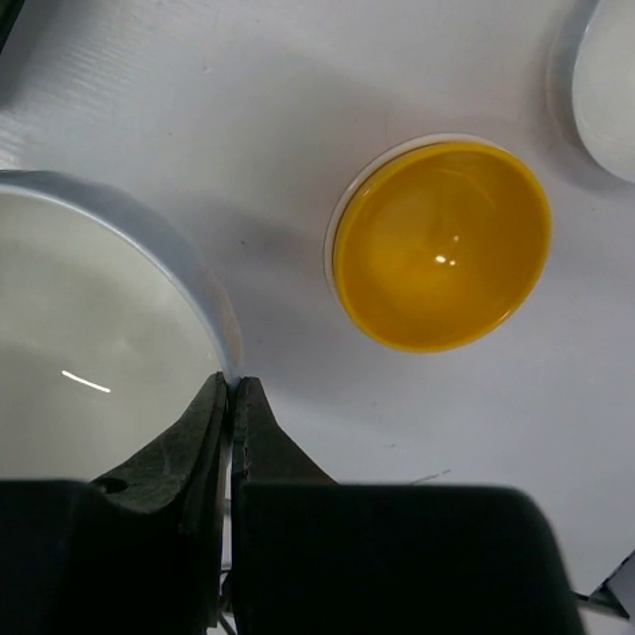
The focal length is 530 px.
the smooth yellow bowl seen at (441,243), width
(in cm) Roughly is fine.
Roughly 11 cm

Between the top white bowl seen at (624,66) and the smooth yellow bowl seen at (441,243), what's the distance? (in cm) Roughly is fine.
Roughly 14 cm

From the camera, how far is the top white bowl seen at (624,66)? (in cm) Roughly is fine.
Roughly 30 cm

